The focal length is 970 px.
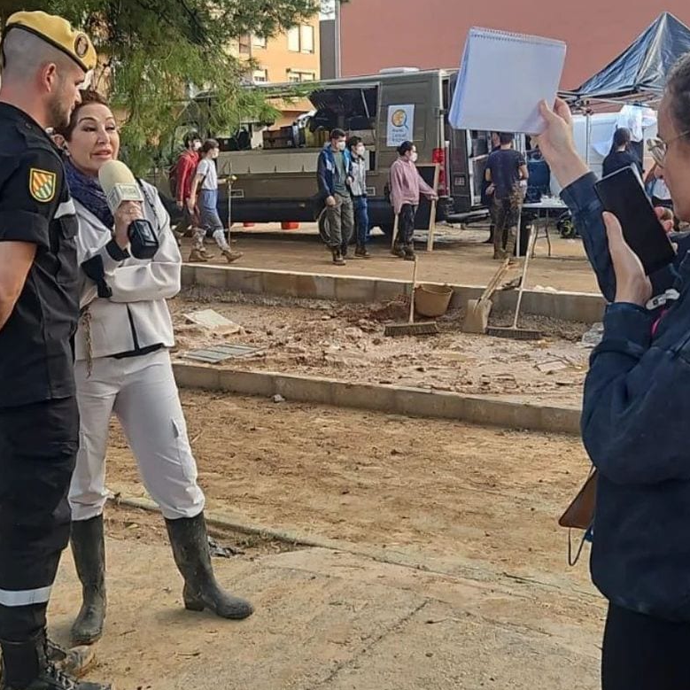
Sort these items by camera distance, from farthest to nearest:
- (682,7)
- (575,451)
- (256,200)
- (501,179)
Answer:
(682,7) → (256,200) → (501,179) → (575,451)

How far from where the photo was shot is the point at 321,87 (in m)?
15.9

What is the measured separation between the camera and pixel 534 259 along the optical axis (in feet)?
47.4

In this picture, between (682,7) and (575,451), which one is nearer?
(575,451)

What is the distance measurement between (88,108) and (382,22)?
3277cm

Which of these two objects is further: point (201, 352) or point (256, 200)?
point (256, 200)

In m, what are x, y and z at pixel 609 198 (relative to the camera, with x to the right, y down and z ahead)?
(0.50, -0.27, 1.80)

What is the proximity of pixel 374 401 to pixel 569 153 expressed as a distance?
5.34 metres

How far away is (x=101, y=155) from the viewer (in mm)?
3303

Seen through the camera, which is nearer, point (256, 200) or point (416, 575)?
point (416, 575)

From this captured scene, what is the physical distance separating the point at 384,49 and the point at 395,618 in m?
33.0

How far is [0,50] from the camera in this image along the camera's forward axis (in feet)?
9.42

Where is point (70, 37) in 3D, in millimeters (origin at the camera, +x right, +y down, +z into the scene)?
(-772, -864, 2719)

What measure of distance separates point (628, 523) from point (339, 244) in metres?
13.1

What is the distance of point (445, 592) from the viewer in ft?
12.7

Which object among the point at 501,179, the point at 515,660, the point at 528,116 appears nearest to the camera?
the point at 528,116

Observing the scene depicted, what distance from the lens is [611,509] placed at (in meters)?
1.61

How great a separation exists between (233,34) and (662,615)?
10.6 meters

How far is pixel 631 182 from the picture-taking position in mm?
1814

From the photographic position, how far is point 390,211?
53.4ft

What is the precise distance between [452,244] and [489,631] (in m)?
13.8

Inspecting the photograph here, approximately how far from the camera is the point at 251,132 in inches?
704

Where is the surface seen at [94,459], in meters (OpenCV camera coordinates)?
(-0.87, 0.39, 3.35)
